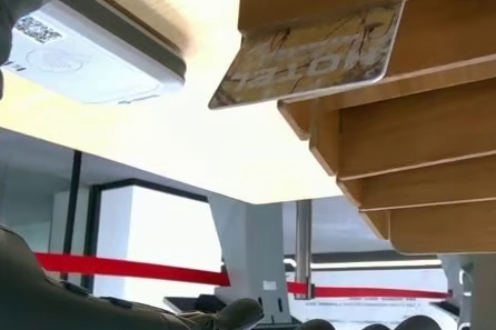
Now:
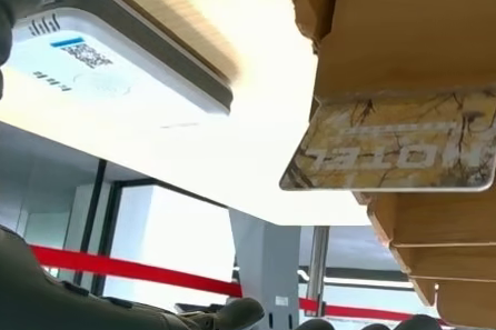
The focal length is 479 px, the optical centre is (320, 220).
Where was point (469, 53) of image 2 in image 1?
out of view
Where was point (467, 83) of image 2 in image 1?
[368, 0]
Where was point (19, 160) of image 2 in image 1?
out of view
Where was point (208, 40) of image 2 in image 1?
[154, 9]
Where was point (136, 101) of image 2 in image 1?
[91, 76]
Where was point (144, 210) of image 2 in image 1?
[125, 212]
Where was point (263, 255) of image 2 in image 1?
[246, 239]
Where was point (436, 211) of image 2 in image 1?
[374, 142]
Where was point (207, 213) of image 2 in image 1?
[189, 210]
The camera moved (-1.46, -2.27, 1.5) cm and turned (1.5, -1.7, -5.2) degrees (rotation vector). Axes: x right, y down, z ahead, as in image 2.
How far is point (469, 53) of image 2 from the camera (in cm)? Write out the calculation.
Match in image 1: out of view, so can't triangulate
Estimated depth ≈ 12.4 cm
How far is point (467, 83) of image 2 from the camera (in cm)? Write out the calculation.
Match in image 1: (368, 0)
Lens distortion: small
Without the rotation = (368, 0) rotated by (-1.5, 1.7, 5.2) degrees = (401, 20)
Shift in x = 401 - 467 = -66 px
Pixels from centre = 401 - 320 = 81 px
Depth = (focal length * move right - pixels from centre * move ahead) / shift = (479 * (-1.46) - 81 * 1.5) / (-66) = (-699.34 - 121.5) / (-66) = -820.84 / (-66) = 12.4 cm
